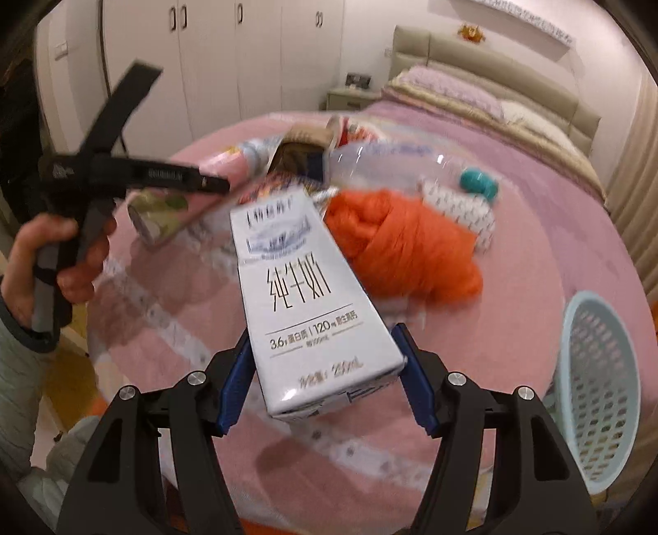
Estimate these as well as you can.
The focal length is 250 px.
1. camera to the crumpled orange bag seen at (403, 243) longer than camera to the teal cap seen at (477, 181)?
no
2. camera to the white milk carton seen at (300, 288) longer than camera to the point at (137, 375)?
no
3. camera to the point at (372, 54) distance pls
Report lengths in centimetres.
About 157.2 centimetres.
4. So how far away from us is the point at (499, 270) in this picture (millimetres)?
Roughly 200 millimetres from the viewpoint.
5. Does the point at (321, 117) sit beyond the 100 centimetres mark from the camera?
no
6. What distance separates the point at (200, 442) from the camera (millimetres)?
Looks like 48 millimetres.
